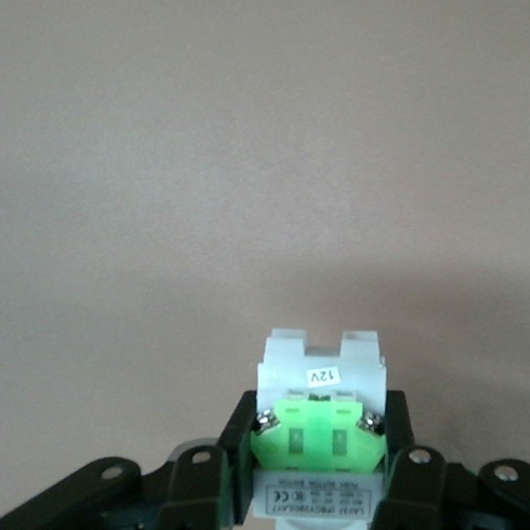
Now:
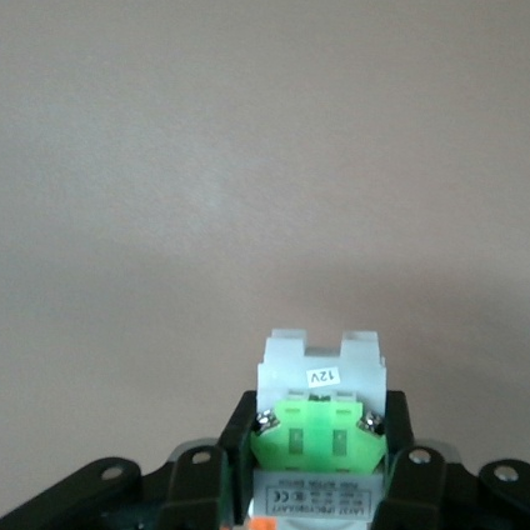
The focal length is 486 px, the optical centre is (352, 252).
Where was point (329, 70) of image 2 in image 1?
[473, 40]
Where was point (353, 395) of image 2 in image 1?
moved
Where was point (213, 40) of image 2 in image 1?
[332, 16]
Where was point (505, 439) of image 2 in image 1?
out of view
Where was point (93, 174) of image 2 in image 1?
[201, 182]
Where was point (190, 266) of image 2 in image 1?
[322, 284]
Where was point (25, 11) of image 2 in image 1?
[116, 1]
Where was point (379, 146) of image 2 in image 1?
out of view
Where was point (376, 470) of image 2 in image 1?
moved
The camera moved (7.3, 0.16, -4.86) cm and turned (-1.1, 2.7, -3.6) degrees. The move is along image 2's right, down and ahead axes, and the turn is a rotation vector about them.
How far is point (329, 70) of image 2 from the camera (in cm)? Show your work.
Same point in image 1: (473, 40)
Lens distortion: small
With the camera's turn undone = (473, 40) rotated by (1.1, -2.7, 3.6) degrees = (463, 39)
Shift in x = 463 - 329 = 134 px
Pixels from centre = 463 - 352 = 111 px
Depth = (focal length * move right - pixels from centre * move ahead) / shift = (486 * 7.3 - 111 * (-4.86)) / 134 = (3547.8 - (-539.46)) / 134 = 4087.26 / 134 = 30.5 cm
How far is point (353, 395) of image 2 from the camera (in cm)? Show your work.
Same point in image 1: it moved, so can't triangulate
Depth by eye: about 13.9 cm
